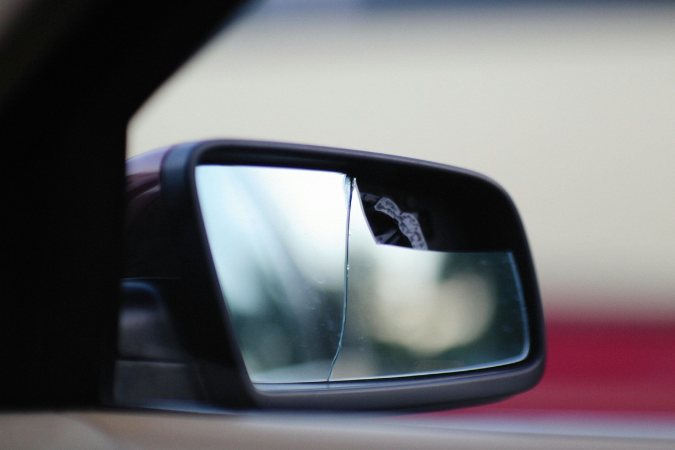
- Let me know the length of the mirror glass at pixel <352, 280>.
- Roughly 18.9 centimetres at its longest.
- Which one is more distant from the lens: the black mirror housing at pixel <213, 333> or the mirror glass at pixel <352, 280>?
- The mirror glass.
